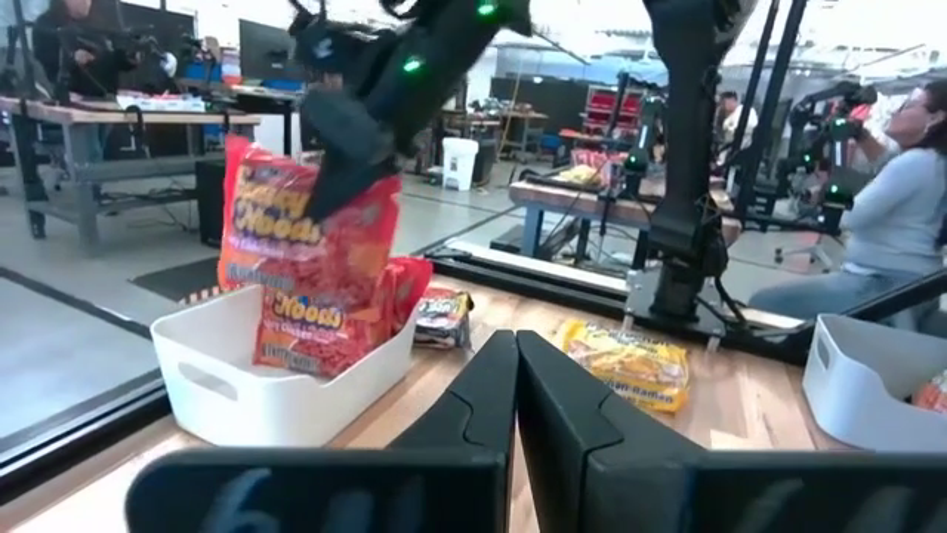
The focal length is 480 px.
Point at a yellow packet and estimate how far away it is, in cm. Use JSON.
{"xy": [639, 364], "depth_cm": 47.8}
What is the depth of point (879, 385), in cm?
40.5
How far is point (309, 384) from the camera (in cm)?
32.8
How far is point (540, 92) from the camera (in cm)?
523.5
